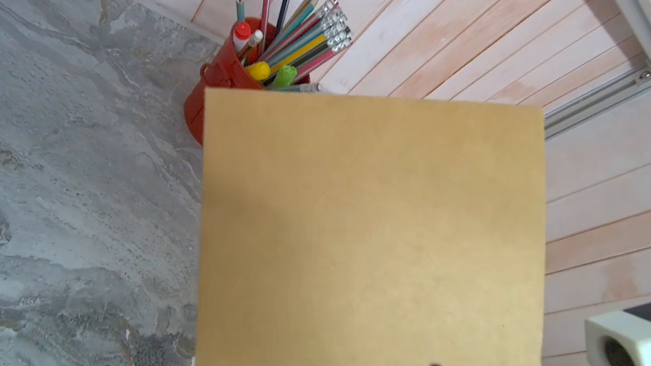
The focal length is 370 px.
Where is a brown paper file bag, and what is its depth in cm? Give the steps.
Pixel: (372, 203)
Edge pixels: (198, 292), (542, 300)
Span in the image = √((542 − 198)² + (300 − 292)²) = 344 px
Actual span ≈ 16.4 cm
Distance = focal length × actual span / span in the image = 370 × 16.4 / 344 = 17.6 cm
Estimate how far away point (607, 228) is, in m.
0.68
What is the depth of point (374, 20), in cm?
55.3
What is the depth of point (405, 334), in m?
0.17
